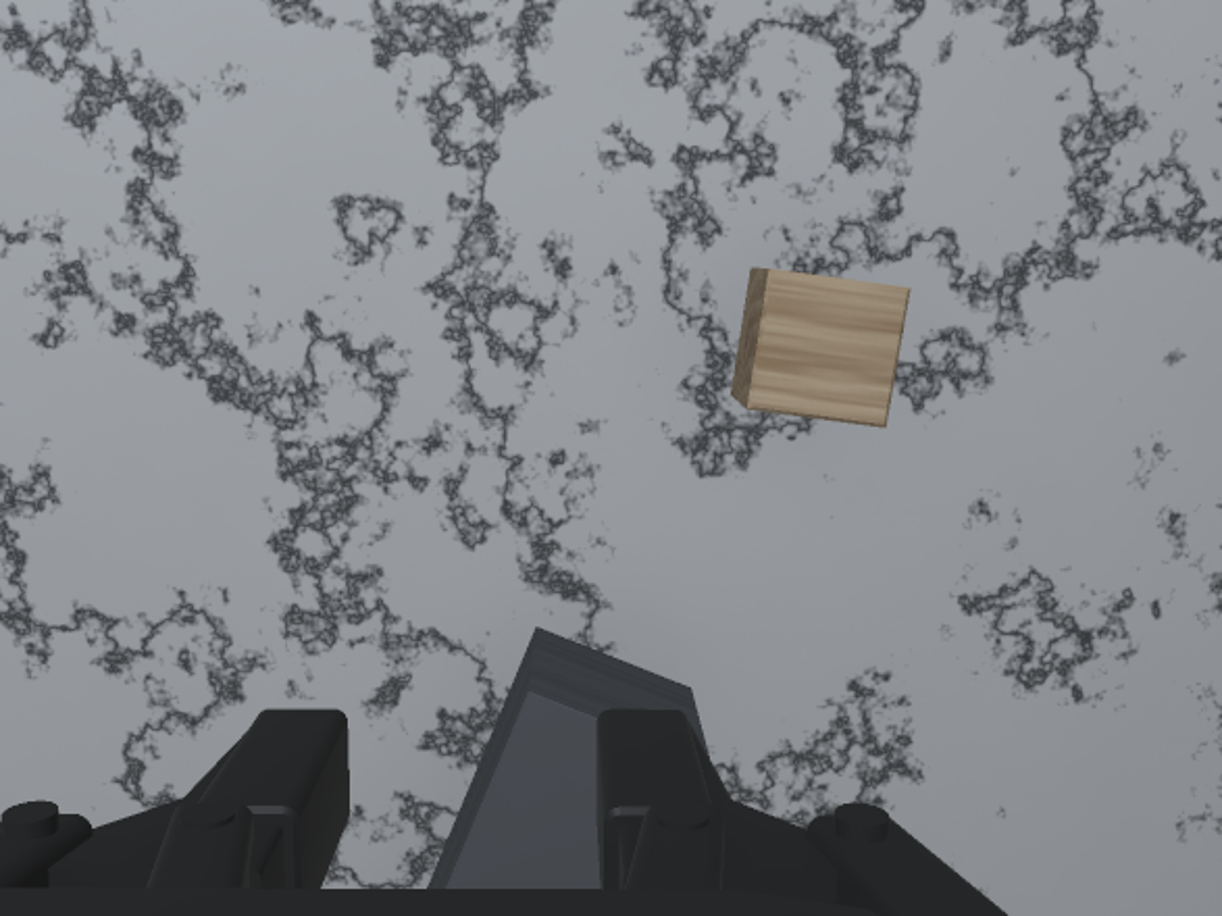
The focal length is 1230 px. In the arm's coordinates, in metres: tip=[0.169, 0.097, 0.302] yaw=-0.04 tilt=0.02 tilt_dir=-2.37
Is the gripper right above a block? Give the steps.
Block: at (548, 771)
Going straight down, the gripper lands at: (538, 448)
Gap right in the picture ~ 0.004 m
Gap up in the picture ~ -0.075 m
Picture right, in the arm's axes = (cos(yaw), sin(yaw)) = (cos(-0.04), sin(-0.04)) = (0.999, -0.040)
Picture up, in the arm's axes = (-sin(yaw), cos(yaw)) = (0.040, 0.999)
Move = gap right * picture right + gap up * picture up = 0.004 * (0.999, -0.040) + (-0.075) * (0.040, 0.999) = (0.001, -0.075) m
New position = tip + move = (0.169, 0.097) + (0.001, -0.075) = (0.170, 0.022) m
Length of the move = sqrt(0.001**2 + (-0.075)**2) = 0.075 m
Lined up (within 0.02 m)? 0.075 >= 0.02, so no
